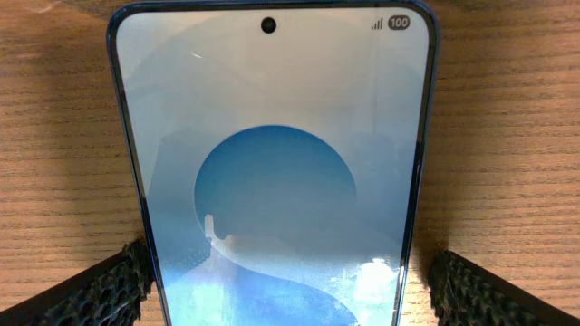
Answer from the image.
[request] Is the phone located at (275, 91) on the gripper's line, within 0.97 inches? Write 1 for yes and 0 for no.
[reply] 0
